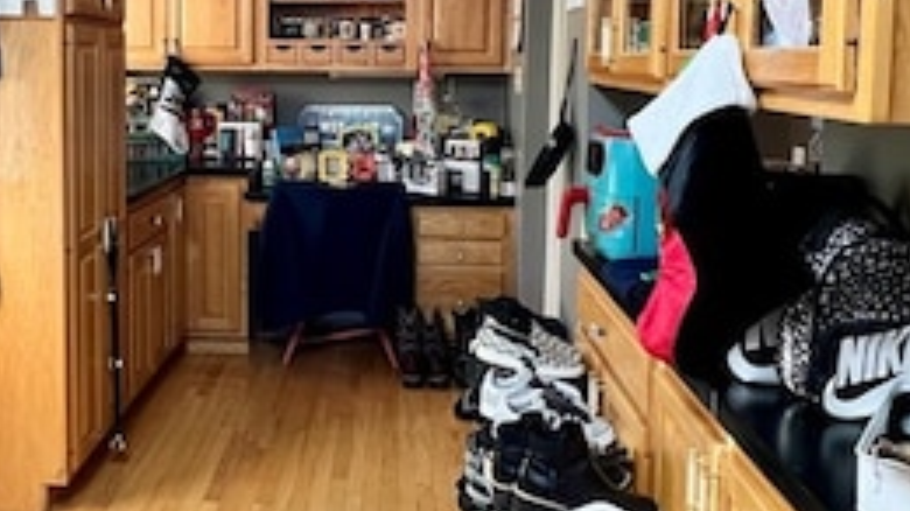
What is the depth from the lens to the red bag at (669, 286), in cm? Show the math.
Edge pixels: (683, 238), (650, 355)
Physical size parallel to the image plane ≈ 21.1 cm
Size in the image = sqrt((683 - 650)^2 + (355 - 238)^2) = 122 px
Focal length ≈ 960 px
Depth = focal length * physical size / size in the image = 960 * 21.1 / 122 = 166.0 cm
